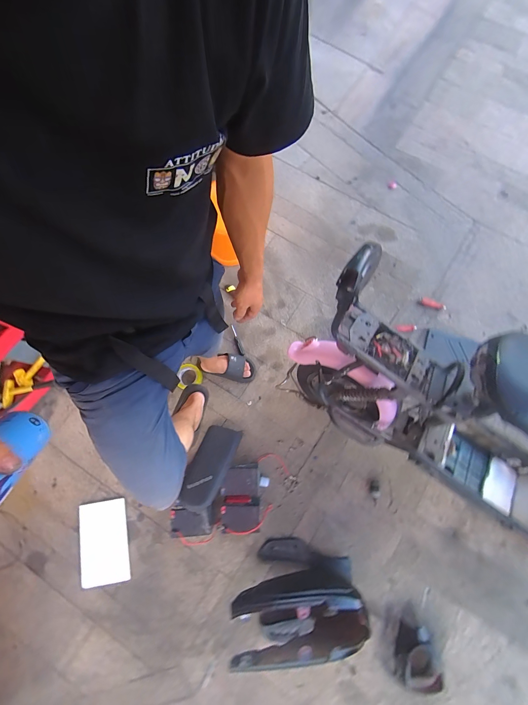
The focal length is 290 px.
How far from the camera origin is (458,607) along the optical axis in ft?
3.465

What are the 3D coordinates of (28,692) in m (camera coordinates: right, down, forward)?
(-0.781, 1.125, 0.946)

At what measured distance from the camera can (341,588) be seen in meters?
0.979

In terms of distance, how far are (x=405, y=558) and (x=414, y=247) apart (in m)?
1.346

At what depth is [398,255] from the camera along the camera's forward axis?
1384mm

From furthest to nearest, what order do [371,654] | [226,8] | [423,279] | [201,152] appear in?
1. [423,279]
2. [371,654]
3. [201,152]
4. [226,8]

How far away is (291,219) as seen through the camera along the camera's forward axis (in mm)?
1420

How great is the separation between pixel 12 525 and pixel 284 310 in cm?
139.5

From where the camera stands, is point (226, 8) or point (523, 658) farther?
point (523, 658)

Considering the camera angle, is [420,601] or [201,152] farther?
[420,601]

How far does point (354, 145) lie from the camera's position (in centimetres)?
145.5

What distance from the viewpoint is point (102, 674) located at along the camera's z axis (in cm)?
99.5

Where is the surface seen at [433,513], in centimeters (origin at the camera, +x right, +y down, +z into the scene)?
(67.6, 63.9, 113.9)

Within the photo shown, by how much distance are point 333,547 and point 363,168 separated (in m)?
1.732

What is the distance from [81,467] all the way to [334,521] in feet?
3.452

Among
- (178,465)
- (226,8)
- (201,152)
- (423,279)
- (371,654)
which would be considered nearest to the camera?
(226,8)

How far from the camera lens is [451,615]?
3.422 ft

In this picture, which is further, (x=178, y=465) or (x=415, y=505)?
(x=415, y=505)

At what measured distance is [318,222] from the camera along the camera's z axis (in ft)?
4.690

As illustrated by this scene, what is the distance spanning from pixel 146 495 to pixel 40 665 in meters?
1.049

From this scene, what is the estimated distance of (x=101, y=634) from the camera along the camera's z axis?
103.2 centimetres

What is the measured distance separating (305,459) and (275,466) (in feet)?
0.430

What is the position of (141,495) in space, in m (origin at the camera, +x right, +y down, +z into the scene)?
(-0.235, 0.272, 0.545)
